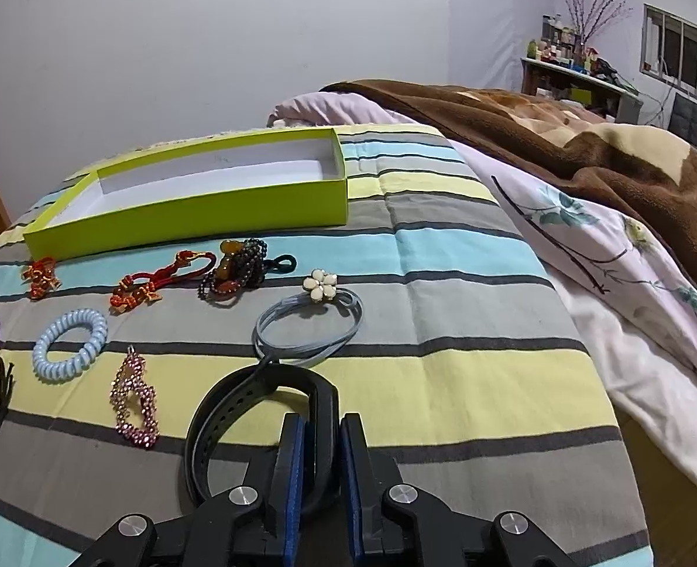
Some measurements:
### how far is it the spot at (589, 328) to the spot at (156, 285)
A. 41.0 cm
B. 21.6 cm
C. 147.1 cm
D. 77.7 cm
A.

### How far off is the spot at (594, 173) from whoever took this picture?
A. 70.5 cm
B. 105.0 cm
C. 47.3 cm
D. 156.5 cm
C.

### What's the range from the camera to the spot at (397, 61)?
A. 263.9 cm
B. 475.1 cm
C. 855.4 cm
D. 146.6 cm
D.

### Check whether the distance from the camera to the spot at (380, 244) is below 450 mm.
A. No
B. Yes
B.

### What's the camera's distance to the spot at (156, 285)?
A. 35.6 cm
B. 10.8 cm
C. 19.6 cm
C.

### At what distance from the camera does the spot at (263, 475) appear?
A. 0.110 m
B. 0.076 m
B.

